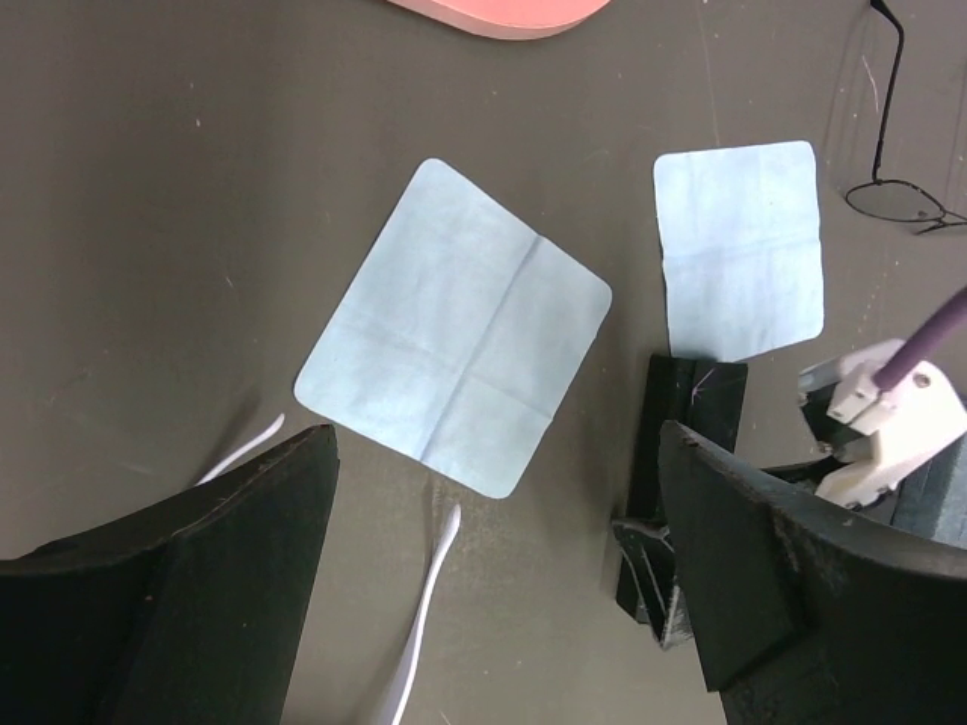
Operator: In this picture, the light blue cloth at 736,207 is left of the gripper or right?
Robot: Confirmed: right.
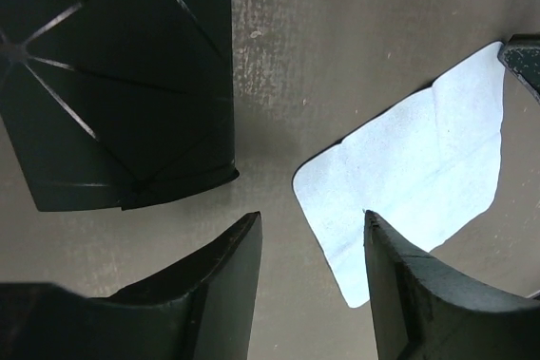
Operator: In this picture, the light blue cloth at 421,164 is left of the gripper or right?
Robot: Confirmed: right.
